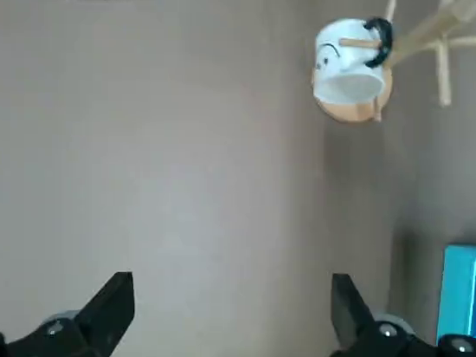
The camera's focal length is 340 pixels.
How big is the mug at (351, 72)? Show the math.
True size ≈ 12.1 cm
Edges: (350, 104), (355, 19)
Size in the image = √((355 − 350)² + (104 − 19)²) = 85 px
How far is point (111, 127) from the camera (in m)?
0.638
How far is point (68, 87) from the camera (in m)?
0.631
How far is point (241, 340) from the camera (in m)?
0.667
